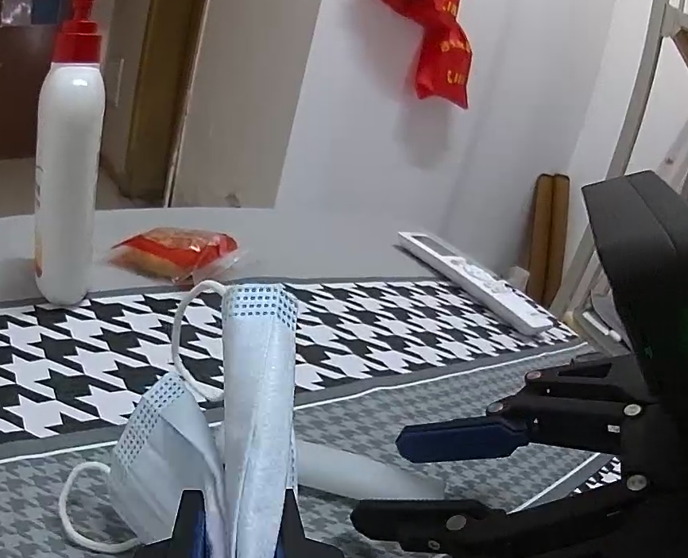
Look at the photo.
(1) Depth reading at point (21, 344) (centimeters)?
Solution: 22.1 cm.
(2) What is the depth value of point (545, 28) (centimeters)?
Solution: 175.1 cm.
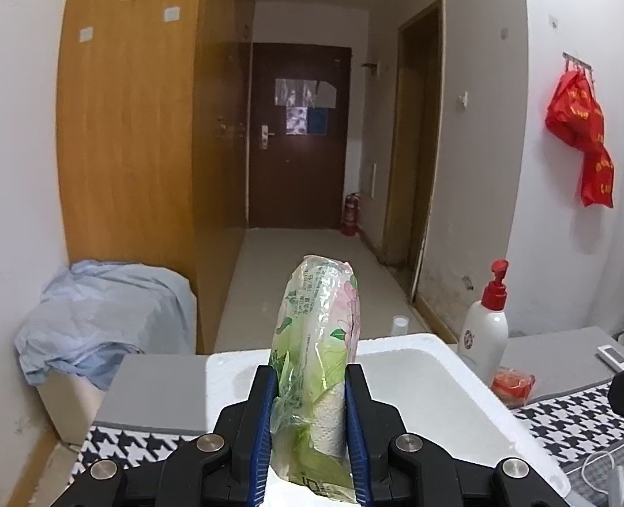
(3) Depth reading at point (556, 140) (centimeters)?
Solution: 119.0 cm.
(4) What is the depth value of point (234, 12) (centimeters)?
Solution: 187.2 cm.
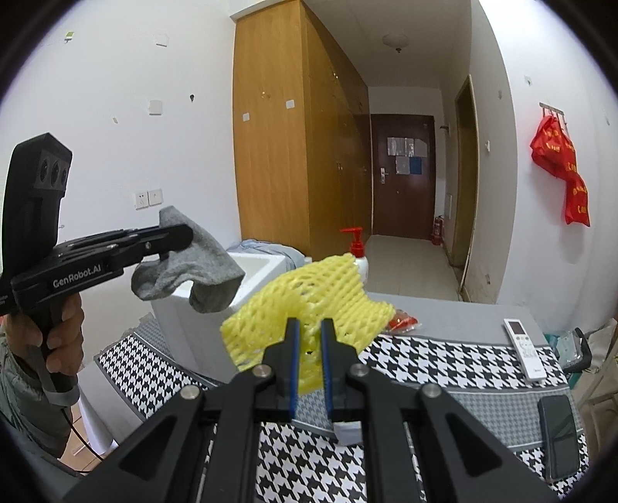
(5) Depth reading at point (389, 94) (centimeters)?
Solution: 295.3 cm.
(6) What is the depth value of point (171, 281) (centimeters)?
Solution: 15.0 cm.
